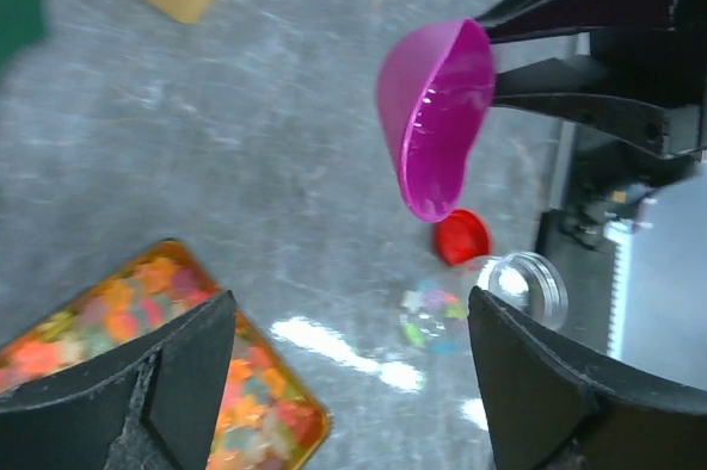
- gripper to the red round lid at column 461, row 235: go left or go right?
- Should be right.
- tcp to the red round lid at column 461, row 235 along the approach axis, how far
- About 22.8 cm.
